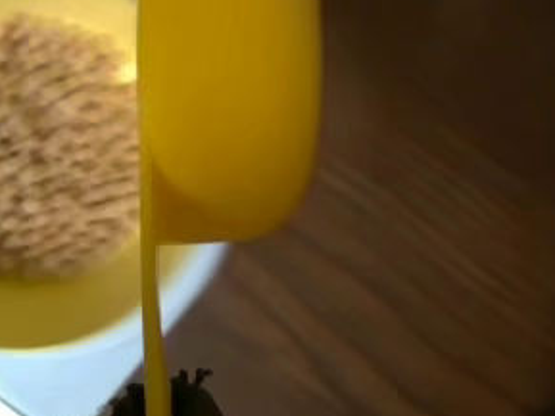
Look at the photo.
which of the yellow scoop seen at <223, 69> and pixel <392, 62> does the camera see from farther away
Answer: pixel <392, 62>
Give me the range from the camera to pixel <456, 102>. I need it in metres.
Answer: about 0.288m
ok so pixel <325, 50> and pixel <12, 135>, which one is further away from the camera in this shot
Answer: pixel <325, 50>
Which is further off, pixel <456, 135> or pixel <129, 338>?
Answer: pixel <456, 135>
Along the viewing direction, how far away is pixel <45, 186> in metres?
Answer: about 0.202m
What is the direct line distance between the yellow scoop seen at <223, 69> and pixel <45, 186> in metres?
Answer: about 0.121m
